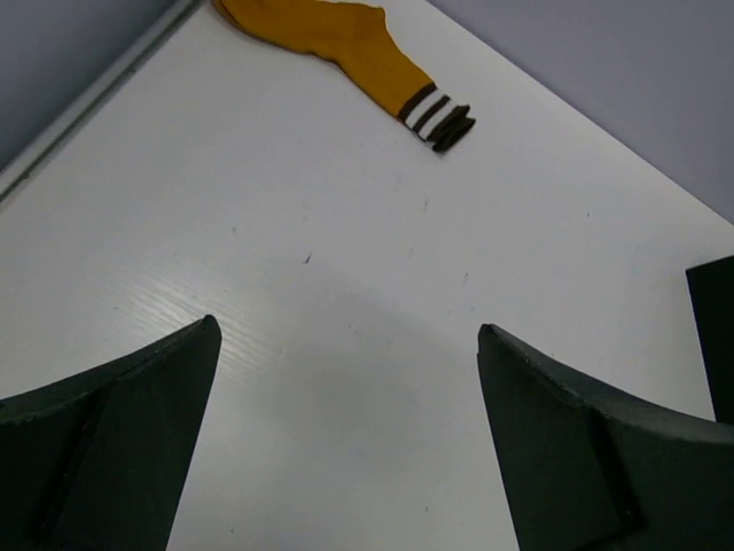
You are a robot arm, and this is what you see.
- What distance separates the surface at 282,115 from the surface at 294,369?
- 24.8 cm
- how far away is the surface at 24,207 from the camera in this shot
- 34.7 cm
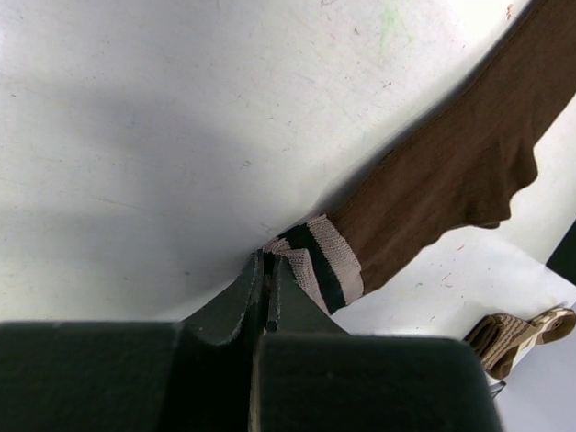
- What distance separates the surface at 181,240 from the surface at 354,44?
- 8.8 cm
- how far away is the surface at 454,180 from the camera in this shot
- 18.6 cm
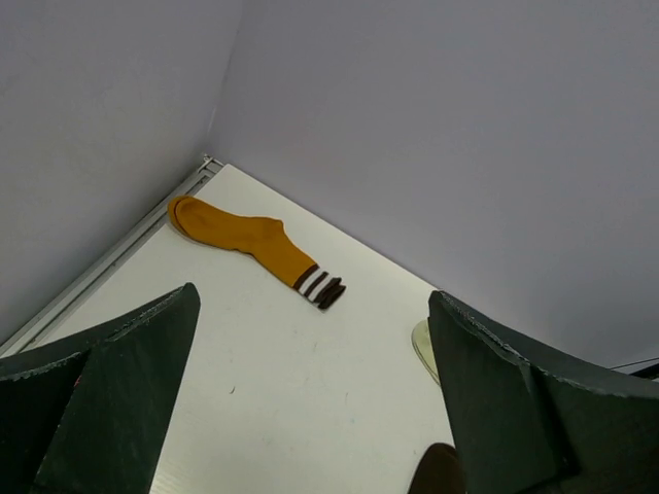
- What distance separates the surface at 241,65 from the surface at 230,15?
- 9.6 cm
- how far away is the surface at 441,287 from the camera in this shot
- 82.1 cm
